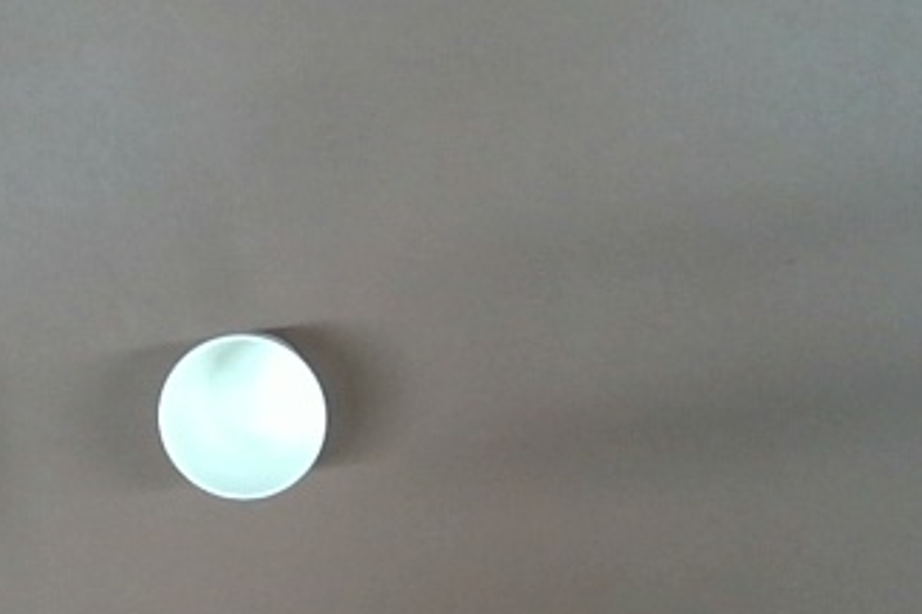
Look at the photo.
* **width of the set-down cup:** 7.9 cm
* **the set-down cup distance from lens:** 50.7 cm
